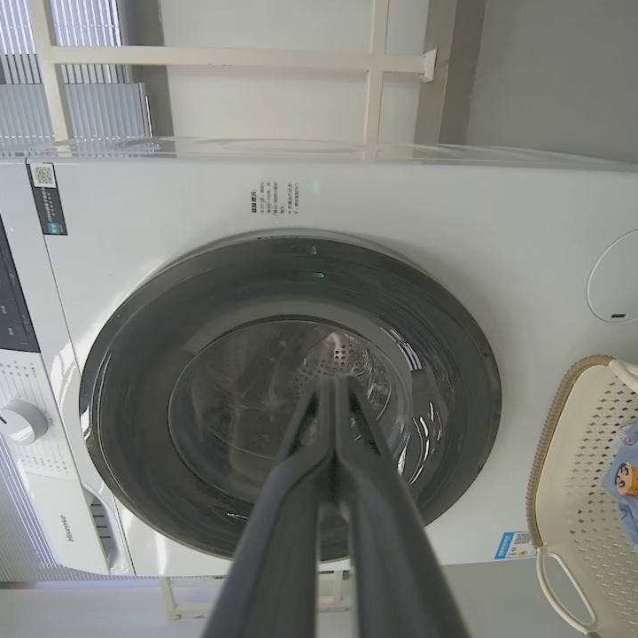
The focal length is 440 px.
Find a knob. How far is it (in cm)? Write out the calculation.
Pixel: (23, 424)
Endpoints: (8, 405), (35, 439)
Span in the image = sqrt((35 - 8)^2 + (439 - 405)^2) = 43 px
True span ≈ 4.9 cm
Distance from the camera = focal length * true span / span in the image = 440 * 4.9 / 43 = 50.1 cm
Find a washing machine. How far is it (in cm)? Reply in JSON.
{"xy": [184, 273], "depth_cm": 37.8}
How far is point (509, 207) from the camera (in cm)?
42.5
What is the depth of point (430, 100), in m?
1.095
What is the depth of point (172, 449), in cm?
53.2
